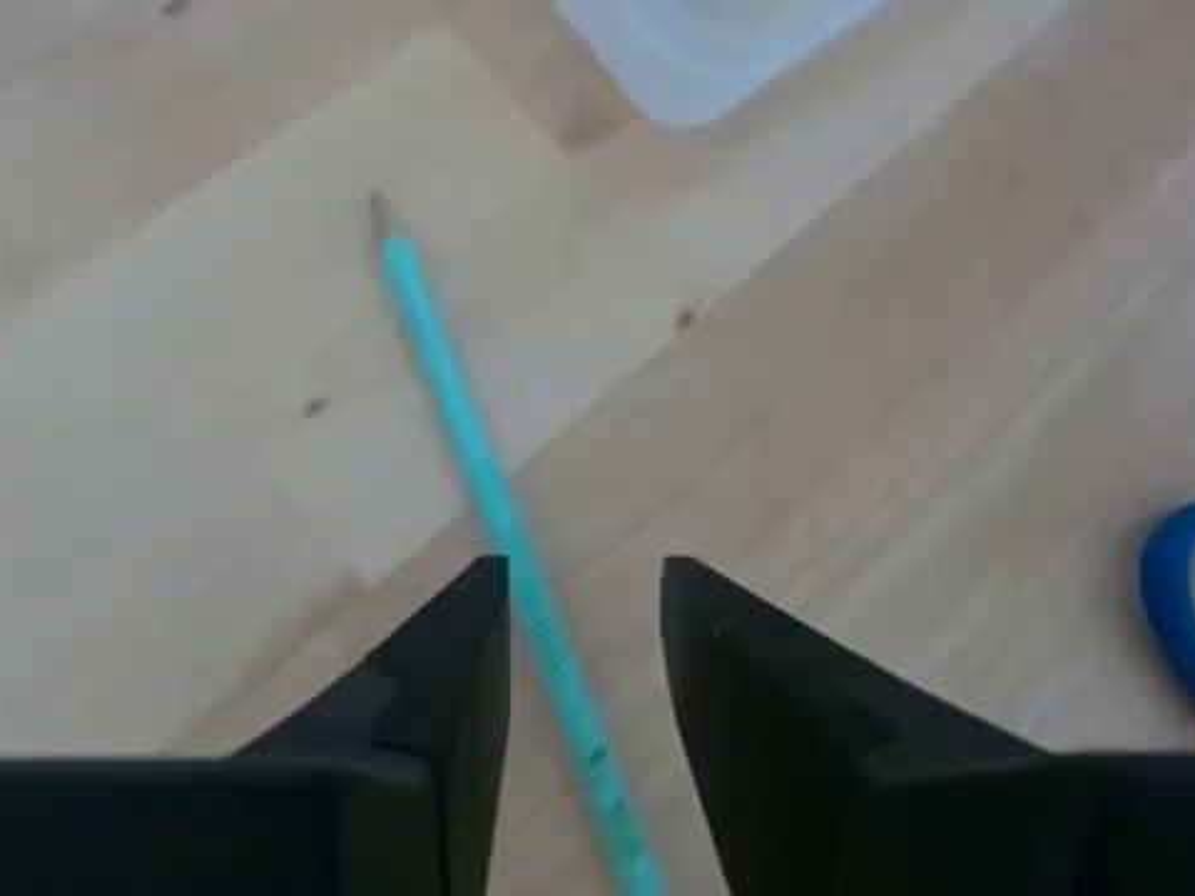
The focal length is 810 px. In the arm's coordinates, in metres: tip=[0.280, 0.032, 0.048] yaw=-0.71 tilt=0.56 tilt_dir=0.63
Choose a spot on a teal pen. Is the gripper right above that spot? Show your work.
Teal pen: pixel (546, 623)
Going straight down, the gripper lands at: (530, 601)
Error right in the picture ≈ 0.003 m
Error up in the picture ≈ -0.004 m
Picture right, in the arm's axes = (cos(yaw), sin(yaw)) = (cos(-0.71), sin(-0.71)) = (0.758, -0.652)
Picture up, in the arm's axes = (-sin(yaw), cos(yaw)) = (0.652, 0.758)
Move = error right · picture right + error up · picture up = 0.003 · (0.758, -0.652) + (-0.004) · (0.652, 0.758) = (0.000, -0.005) m
Target = tip + move = (0.280, 0.032) + (0.000, -0.005) = (0.280, 0.027) m
Length of the move = √(0.000² + (-0.005)²) = 0.005 m
Lined up (within 0.02 m)? 0.005 < 0.02, so yes
